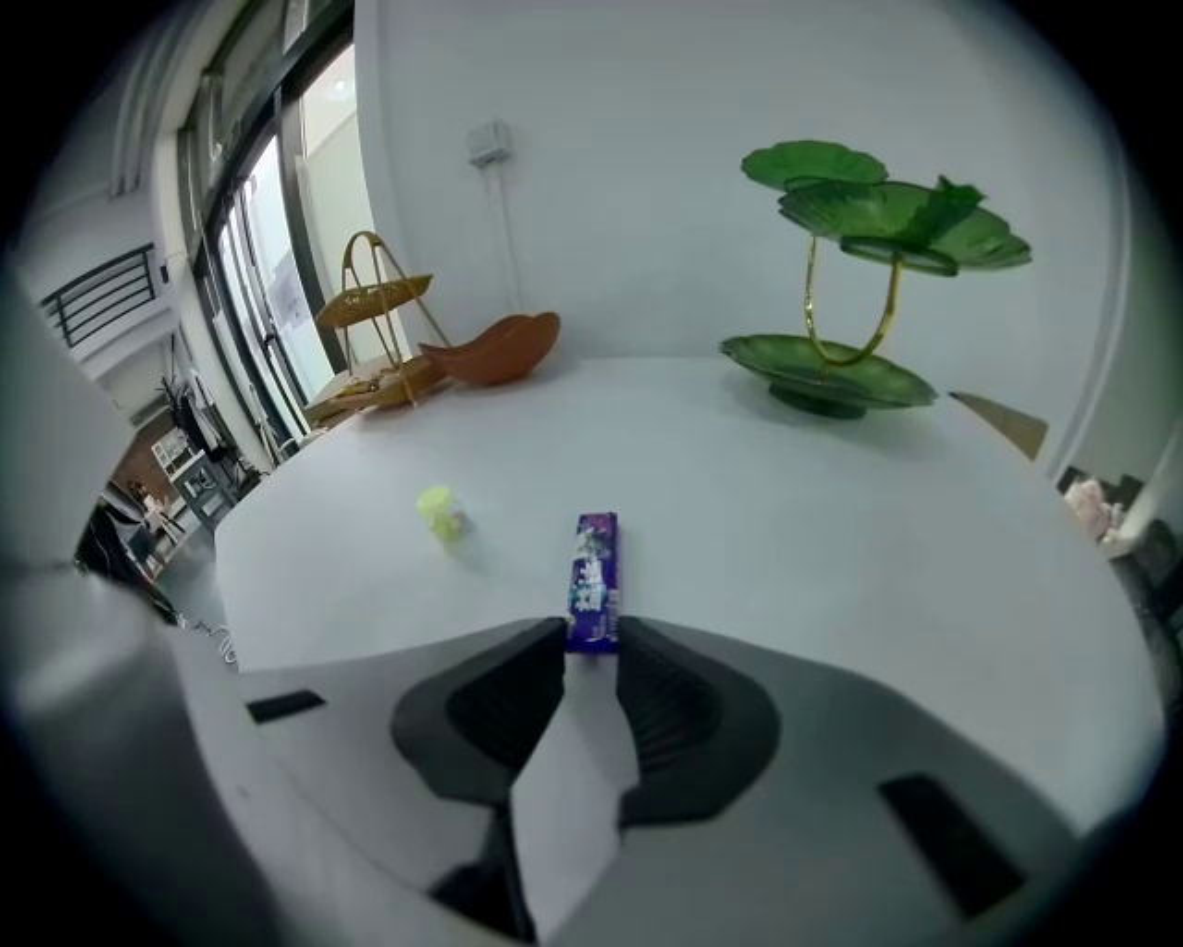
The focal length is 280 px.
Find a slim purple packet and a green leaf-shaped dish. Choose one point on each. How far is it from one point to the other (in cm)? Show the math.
Slim purple packet: pixel (594, 603), depth ≈ 11.5 cm
Green leaf-shaped dish: pixel (786, 363), depth ≈ 31.6 cm
Gap in the image plane ≈ 33.2 cm
Depth gap = 31.6 - 11.5 = 20.1 cm
Distance = √(gap in the image plane² + depth gap²) = √(33.2² + 20.1²) = 38.8 cm
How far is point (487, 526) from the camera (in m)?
0.181
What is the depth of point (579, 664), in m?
0.105
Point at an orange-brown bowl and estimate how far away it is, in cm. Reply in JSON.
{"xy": [514, 343], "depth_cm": 36.2}
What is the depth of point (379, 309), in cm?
38.4
